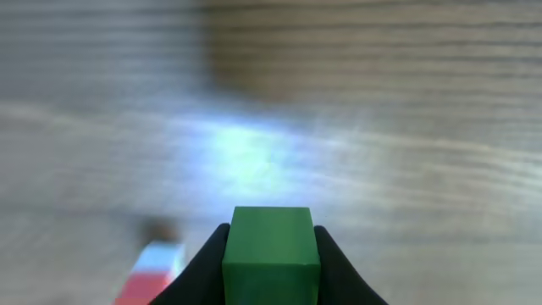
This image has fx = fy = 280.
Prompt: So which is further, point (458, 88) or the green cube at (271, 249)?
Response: point (458, 88)

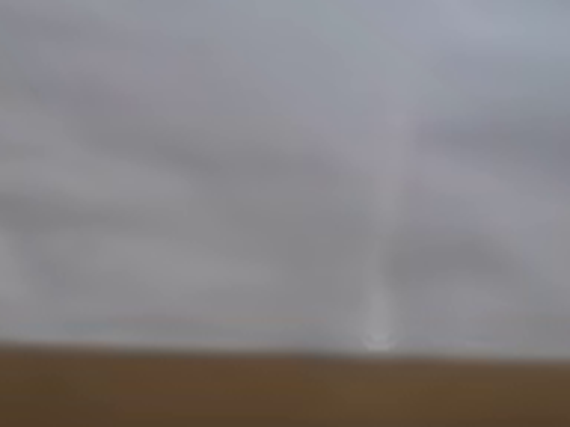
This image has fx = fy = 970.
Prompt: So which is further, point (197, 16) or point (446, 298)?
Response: point (446, 298)

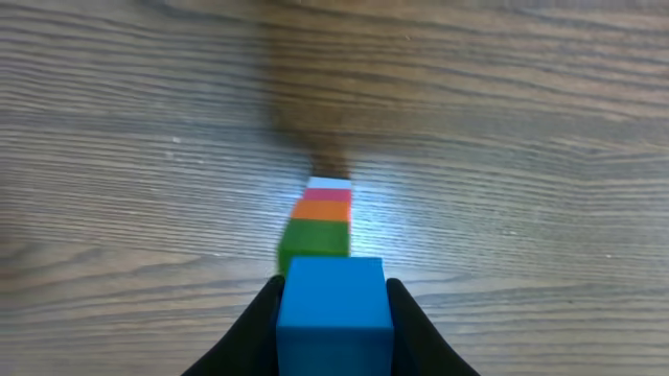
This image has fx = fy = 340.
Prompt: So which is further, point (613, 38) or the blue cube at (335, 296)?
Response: point (613, 38)

